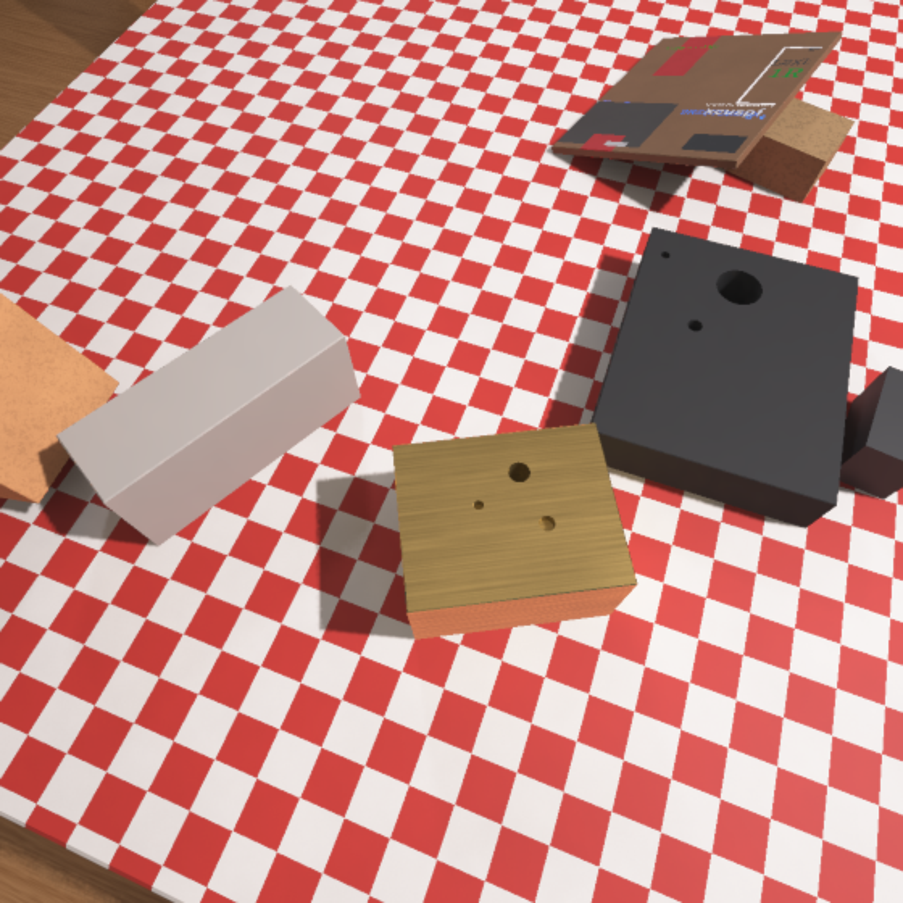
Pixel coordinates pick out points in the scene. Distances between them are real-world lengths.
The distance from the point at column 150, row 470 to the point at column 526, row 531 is 18 cm.
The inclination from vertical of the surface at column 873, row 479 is 0°.
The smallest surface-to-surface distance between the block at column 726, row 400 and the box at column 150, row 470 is 13 cm.
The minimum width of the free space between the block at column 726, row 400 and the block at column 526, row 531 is 1 cm.
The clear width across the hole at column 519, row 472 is 1 cm.
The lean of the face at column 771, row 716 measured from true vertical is 90°.
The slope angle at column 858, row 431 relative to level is 90°.
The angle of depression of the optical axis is 63°.
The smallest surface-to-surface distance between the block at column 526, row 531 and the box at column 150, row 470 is 6 cm.
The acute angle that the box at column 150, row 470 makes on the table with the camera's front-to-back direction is 49°.
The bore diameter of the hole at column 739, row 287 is 3 cm.
